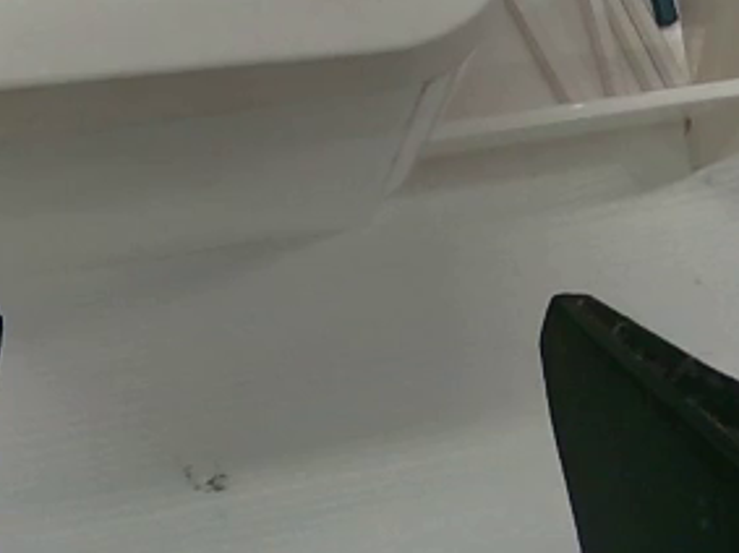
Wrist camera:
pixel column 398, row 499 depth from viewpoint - 0.383 m
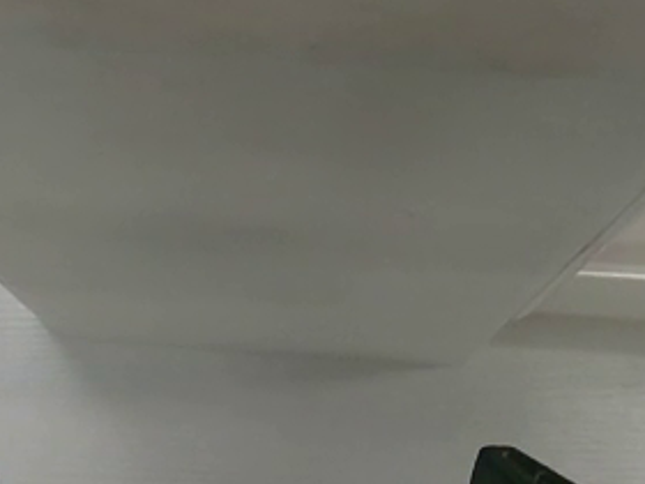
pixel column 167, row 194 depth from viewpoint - 0.192 m
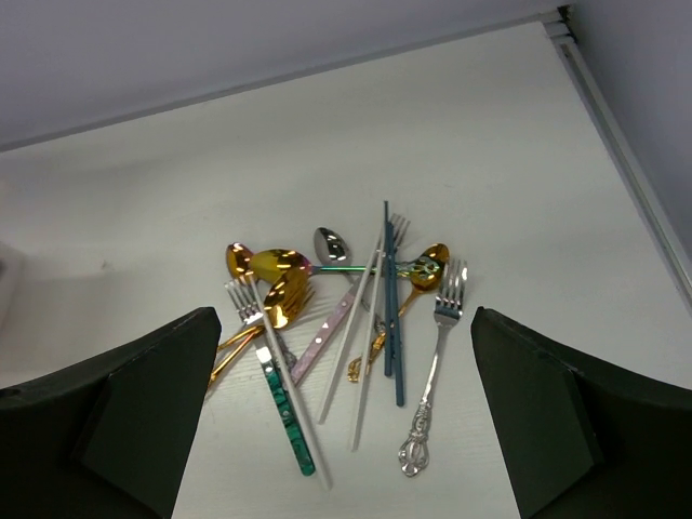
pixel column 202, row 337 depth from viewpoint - 0.136 m
